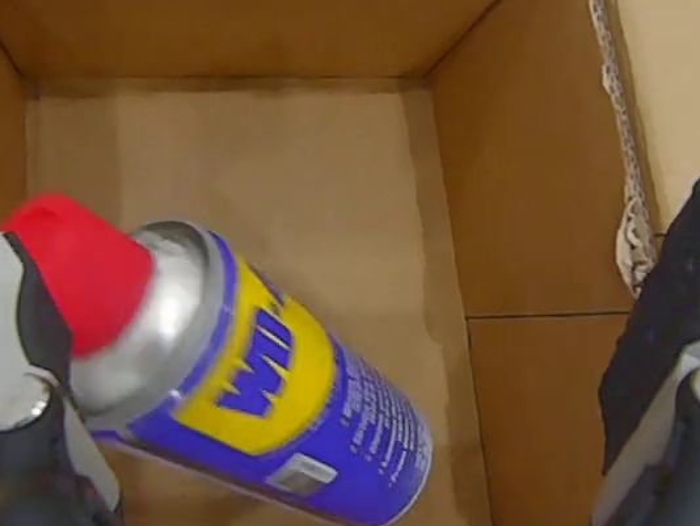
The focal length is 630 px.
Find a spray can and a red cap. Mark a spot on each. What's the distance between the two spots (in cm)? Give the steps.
Spray can: at (197, 366), depth ≈ 14.9 cm
Red cap: at (92, 265), depth ≈ 13.5 cm
Gap in the image plane ≈ 3.1 cm
Depth gap = 14.9 - 13.5 = 1.4 cm
Distance = √(gap in the image plane² + depth gap²) = √(3.1² + 1.4²) = 3.4 cm
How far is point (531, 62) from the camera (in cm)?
25.9
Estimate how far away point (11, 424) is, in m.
0.08
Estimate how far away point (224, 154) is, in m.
0.33
